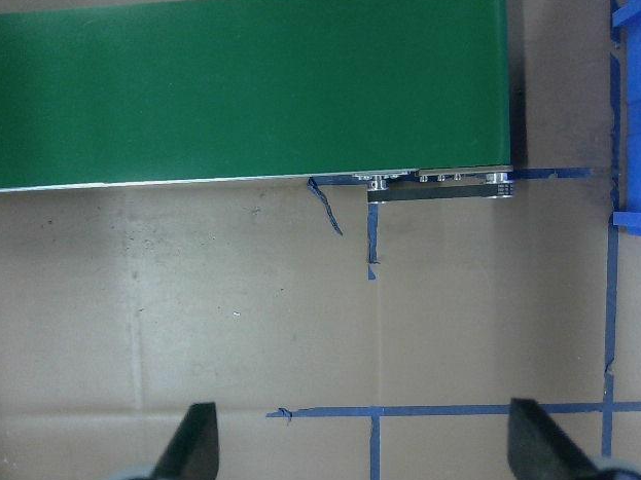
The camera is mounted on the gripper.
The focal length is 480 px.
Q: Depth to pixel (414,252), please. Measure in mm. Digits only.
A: 480
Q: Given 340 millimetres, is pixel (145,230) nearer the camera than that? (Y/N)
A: N
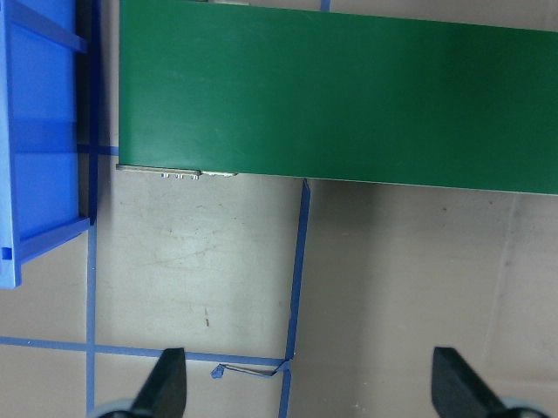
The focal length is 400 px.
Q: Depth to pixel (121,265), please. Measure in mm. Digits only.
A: 472
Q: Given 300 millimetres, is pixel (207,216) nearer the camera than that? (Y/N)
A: N
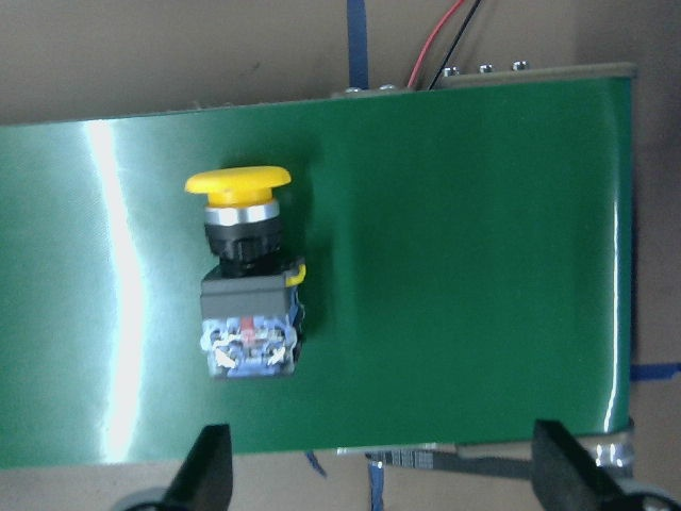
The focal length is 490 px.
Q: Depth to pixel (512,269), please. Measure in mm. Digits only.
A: 207
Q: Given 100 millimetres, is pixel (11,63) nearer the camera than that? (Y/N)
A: N
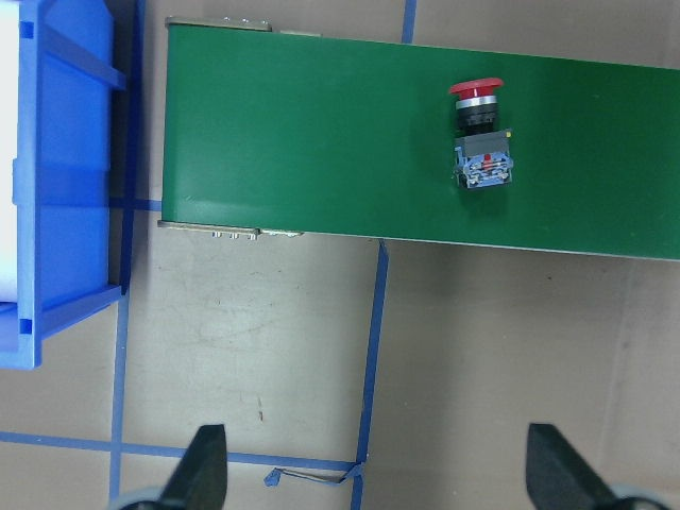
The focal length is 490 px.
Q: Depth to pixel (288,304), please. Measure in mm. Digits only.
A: 470
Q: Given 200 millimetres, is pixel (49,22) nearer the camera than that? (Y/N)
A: N
